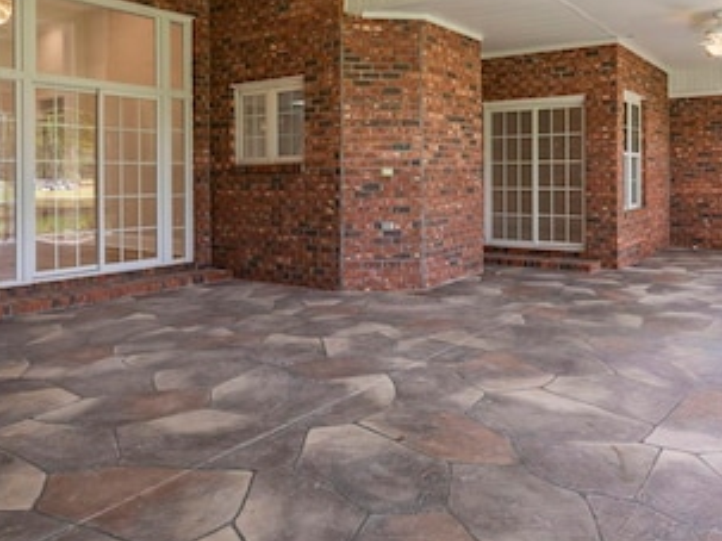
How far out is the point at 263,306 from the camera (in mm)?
6255

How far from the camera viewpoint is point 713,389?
3.82m

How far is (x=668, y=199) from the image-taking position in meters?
11.1

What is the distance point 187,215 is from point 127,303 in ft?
5.56

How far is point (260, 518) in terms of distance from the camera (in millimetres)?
2474

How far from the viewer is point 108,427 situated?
3.33 metres

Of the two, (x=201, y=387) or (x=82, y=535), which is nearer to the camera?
(x=82, y=535)

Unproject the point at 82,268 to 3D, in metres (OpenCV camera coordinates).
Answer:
(-2.91, -0.08, 6.88)

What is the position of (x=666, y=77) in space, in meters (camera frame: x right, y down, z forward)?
(5.31, -3.38, 10.50)

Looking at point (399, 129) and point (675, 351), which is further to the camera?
point (399, 129)

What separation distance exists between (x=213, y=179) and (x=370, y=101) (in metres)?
2.33

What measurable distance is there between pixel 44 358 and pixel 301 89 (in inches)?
155

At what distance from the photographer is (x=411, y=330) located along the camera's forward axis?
5288 mm

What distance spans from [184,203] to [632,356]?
537cm

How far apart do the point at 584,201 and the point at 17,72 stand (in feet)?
23.4

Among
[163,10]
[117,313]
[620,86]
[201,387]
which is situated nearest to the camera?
[201,387]

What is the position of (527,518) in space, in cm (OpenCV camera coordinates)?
(61, 88, 244)

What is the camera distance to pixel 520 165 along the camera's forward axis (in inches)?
375

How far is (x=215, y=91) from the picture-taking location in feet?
25.3

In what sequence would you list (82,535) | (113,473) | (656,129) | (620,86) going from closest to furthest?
(82,535)
(113,473)
(620,86)
(656,129)

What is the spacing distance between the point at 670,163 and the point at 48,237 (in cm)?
984

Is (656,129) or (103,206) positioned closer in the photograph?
(103,206)

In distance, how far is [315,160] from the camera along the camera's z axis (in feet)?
23.1
